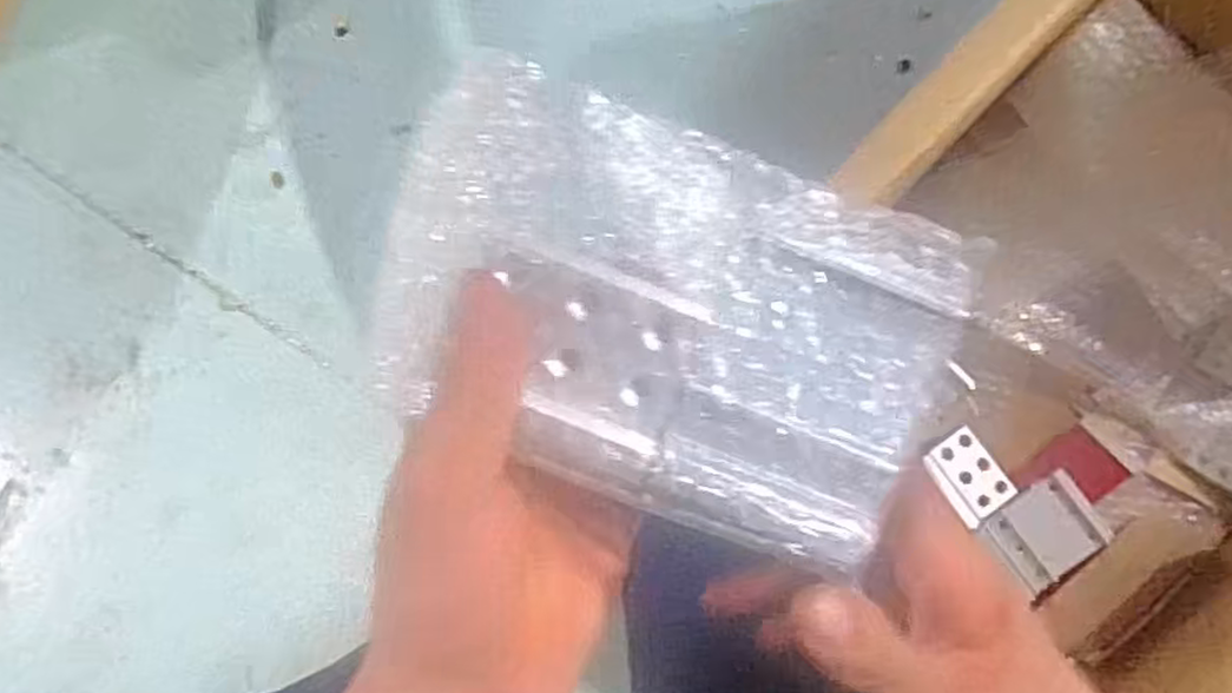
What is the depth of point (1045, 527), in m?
0.65
